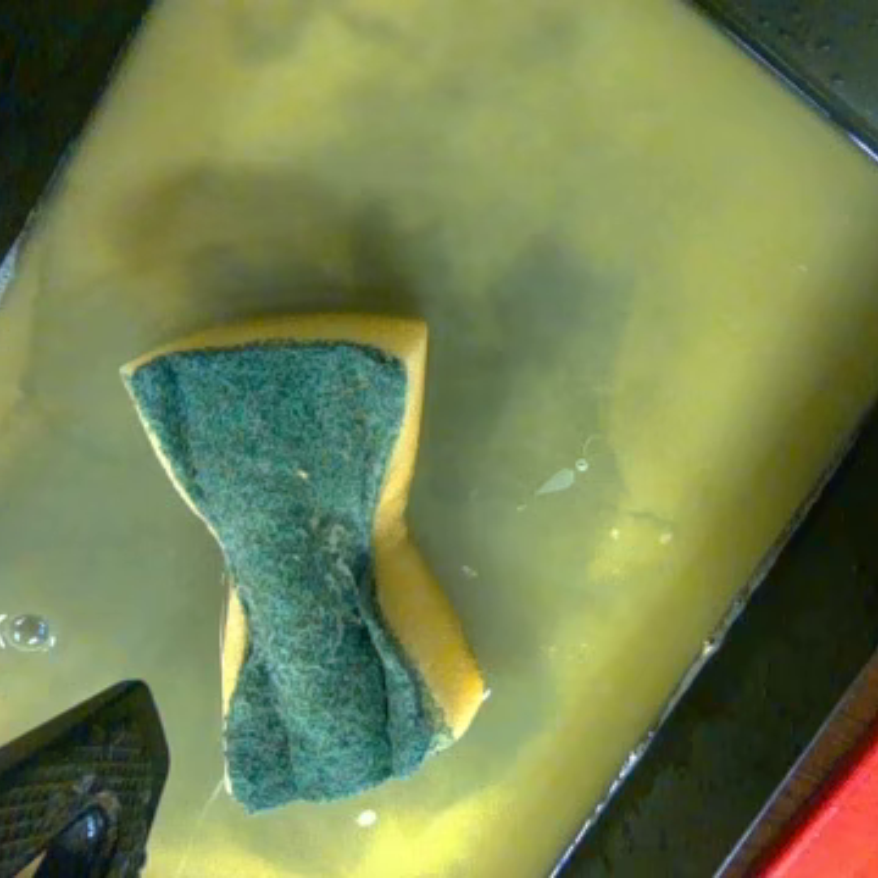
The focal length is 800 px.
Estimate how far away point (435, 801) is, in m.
0.20
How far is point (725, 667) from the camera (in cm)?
19.3
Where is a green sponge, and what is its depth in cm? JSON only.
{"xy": [271, 401], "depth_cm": 13.9}
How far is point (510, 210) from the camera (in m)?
0.17
